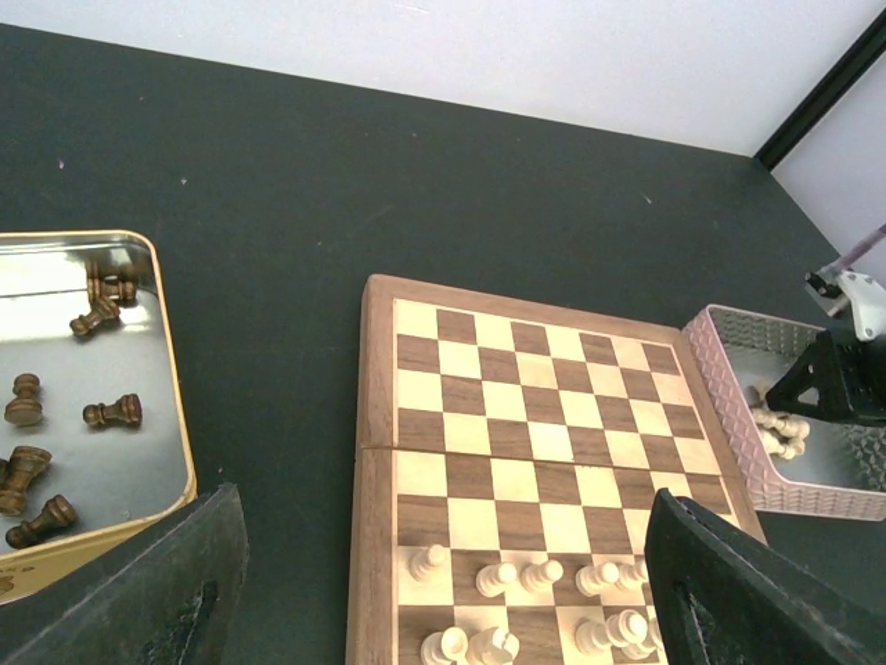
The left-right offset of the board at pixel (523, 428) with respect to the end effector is 0.05 m right.
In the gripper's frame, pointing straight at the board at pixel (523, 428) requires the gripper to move down.
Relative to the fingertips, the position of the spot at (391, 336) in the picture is higher.
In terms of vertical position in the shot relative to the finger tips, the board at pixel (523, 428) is further up.
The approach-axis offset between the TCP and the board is 0.24 m.
